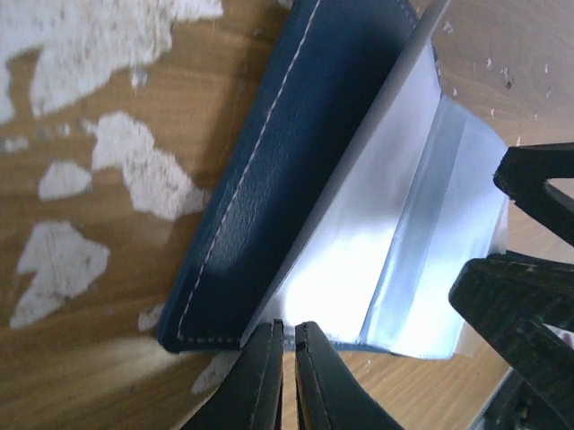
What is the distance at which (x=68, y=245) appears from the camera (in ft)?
0.200

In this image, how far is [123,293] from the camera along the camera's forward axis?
6.9 cm

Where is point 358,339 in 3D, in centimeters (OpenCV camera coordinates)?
(2.6, 4.3, 12.6)

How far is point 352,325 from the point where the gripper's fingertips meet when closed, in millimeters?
35

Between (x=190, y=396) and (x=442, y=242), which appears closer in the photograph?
(x=190, y=396)

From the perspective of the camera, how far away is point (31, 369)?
0.200ft

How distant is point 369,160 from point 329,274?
0.037 metres

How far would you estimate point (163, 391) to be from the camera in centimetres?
8.0

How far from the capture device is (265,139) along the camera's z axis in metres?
0.084

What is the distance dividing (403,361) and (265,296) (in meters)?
0.107

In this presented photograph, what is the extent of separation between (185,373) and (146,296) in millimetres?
23

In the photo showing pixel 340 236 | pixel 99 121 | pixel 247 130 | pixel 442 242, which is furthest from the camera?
pixel 442 242

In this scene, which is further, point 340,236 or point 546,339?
point 340,236

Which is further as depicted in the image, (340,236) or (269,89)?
(340,236)

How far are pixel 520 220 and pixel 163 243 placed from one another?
280 mm

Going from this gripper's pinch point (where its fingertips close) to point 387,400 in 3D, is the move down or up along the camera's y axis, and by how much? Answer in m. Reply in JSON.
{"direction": "down", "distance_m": 0.051}

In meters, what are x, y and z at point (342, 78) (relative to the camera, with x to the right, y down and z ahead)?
(0.016, -0.039, 0.097)

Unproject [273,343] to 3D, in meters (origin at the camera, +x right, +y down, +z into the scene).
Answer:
(-0.003, 0.029, 0.081)

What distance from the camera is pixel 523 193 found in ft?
0.395

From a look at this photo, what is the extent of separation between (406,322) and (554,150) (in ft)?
0.246

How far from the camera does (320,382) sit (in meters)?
0.063

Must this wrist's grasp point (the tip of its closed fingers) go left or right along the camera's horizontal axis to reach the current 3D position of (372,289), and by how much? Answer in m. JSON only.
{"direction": "right", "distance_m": 0.030}

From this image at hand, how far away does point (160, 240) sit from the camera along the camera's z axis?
0.073 meters

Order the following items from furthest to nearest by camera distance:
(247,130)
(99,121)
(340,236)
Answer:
(340,236) → (247,130) → (99,121)

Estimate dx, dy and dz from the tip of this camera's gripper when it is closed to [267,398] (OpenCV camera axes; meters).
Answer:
(-0.004, -0.002, -0.033)

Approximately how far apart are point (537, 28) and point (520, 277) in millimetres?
212

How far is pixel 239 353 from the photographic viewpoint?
0.307ft
